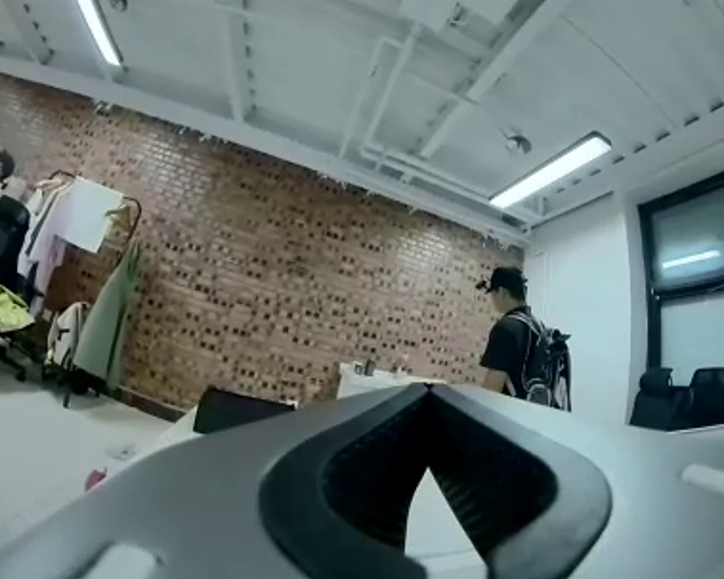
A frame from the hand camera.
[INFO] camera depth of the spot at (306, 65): 187 centimetres
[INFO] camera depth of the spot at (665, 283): 150 centimetres
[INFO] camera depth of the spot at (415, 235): 277 centimetres
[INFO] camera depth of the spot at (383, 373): 250 centimetres
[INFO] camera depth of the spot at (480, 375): 274 centimetres
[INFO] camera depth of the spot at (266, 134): 253 centimetres
